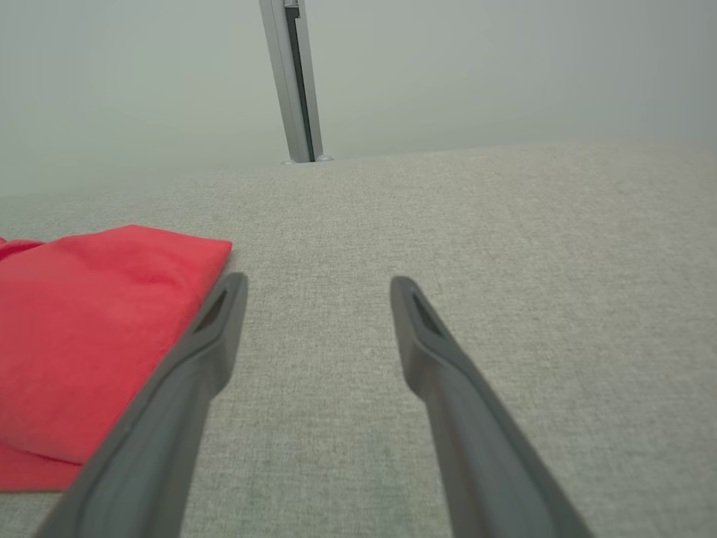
- Where along the depth axis is point 451,362, counting from the camera? A rough figure will do. Say it as you would aloud.
- Eight centimetres.
- What depth would a depth sensor at the camera report for point 647,287? A rough figure will do. Say it as you would aloud.
- Twenty-one centimetres.
- Is the distance from the camera to point 554,409 smaller than the distance from the camera to point 495,185? Yes or no?
- Yes.
- Is the gap between the camera and point 605,395 smaller than 30 centimetres? Yes or no?
- Yes.
- Is point 95,164 nearer to the camera than point 212,220, or the other way round?
- Point 212,220.
